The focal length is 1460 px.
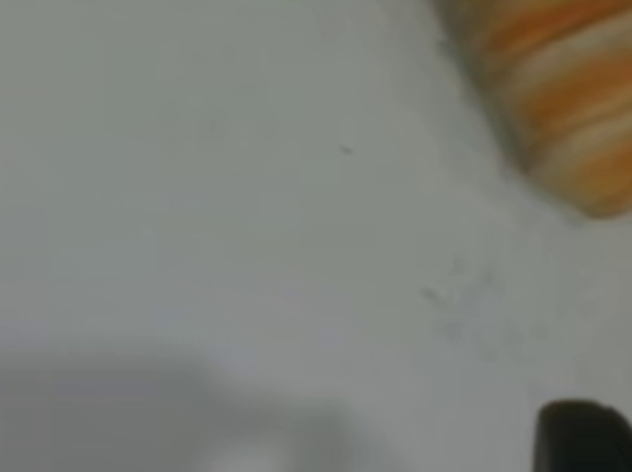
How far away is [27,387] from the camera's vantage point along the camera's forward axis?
315mm

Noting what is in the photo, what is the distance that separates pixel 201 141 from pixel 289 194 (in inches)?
0.92

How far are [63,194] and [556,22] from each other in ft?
0.374

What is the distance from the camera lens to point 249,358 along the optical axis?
32.2 cm

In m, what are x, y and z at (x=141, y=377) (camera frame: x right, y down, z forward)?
(-0.038, 0.031, 0.318)

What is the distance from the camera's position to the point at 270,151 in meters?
0.332

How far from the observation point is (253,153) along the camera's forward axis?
0.331 m

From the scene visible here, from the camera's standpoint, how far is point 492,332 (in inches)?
12.99

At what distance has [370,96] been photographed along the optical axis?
33.7cm

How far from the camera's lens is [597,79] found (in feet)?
1.000

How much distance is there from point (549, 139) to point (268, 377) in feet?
0.263

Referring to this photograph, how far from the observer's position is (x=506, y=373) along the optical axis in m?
0.328

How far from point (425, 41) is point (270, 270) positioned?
0.217 feet

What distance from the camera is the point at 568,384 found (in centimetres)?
33.0

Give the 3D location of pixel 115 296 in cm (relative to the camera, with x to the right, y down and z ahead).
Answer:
(-4.4, 1.3, 32.1)

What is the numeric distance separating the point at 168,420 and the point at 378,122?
0.083m

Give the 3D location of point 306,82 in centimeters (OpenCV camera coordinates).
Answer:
(-0.2, -3.6, 33.6)

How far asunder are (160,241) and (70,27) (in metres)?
0.054
